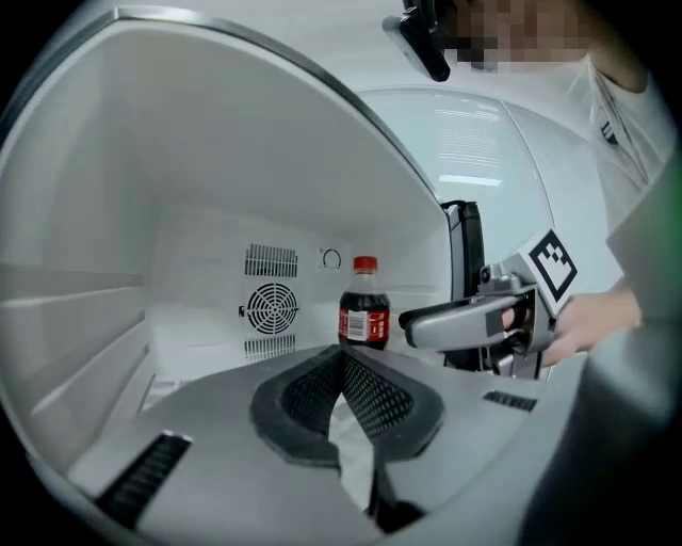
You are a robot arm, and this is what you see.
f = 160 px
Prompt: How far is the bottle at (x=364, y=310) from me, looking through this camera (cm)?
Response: approximately 16.6 centimeters

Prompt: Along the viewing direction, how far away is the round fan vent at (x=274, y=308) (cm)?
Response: approximately 23.9 centimeters

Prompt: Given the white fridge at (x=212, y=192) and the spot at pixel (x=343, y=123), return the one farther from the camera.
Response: the white fridge at (x=212, y=192)

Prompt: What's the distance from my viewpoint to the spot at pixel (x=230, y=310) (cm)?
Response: approximately 19.7 centimeters

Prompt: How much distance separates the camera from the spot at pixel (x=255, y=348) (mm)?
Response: approximately 215 millimeters

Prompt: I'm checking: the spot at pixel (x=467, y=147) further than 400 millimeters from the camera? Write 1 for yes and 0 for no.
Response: 1

